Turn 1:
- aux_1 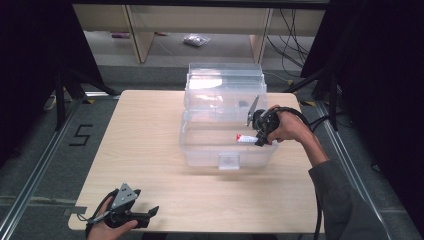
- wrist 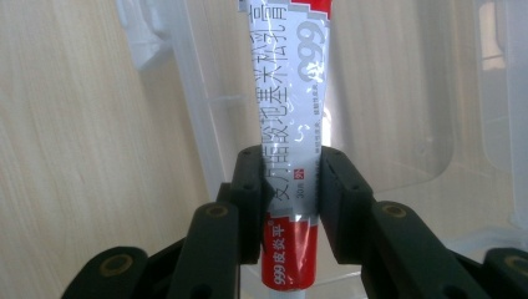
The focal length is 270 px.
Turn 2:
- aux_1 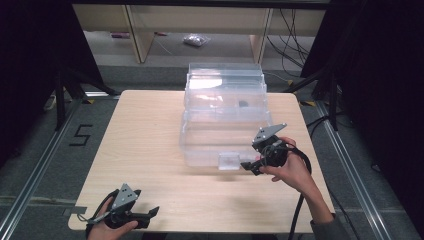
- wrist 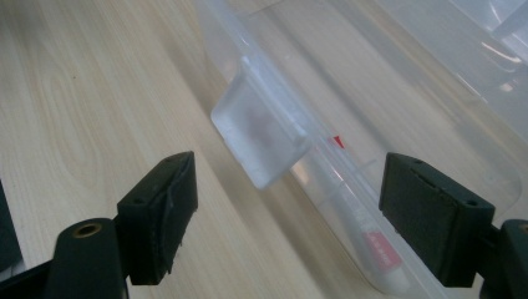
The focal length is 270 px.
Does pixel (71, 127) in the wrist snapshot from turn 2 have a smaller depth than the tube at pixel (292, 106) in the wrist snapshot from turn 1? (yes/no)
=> no
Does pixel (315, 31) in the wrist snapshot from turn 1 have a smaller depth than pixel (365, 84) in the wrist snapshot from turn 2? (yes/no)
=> yes
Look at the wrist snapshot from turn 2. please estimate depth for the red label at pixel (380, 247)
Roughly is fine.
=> approximately 8 inches
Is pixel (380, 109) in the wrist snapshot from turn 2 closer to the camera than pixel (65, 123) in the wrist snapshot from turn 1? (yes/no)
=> no
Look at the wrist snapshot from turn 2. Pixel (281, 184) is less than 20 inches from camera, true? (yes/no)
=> yes
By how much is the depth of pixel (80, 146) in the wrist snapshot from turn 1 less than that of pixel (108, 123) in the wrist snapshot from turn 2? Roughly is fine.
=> 2 inches
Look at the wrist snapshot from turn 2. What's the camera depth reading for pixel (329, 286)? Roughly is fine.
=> approximately 8 inches
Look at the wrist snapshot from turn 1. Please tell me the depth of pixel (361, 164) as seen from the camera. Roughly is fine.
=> approximately 9 inches
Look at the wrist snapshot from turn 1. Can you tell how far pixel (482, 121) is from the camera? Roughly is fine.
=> approximately 9 inches
